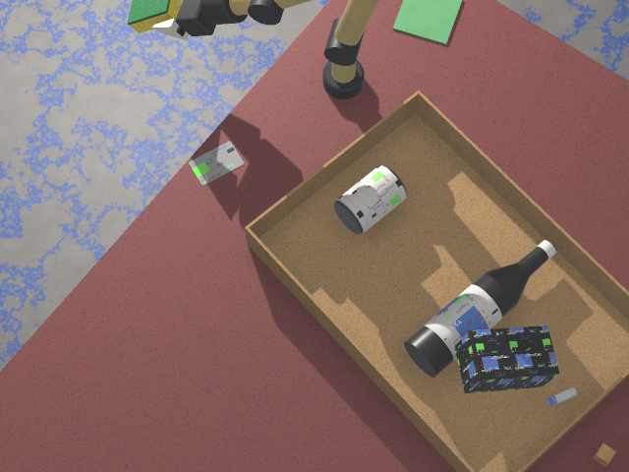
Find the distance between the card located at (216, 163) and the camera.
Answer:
2.15 meters
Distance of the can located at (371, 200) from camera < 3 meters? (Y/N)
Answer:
Y
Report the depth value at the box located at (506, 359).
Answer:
1.88 meters
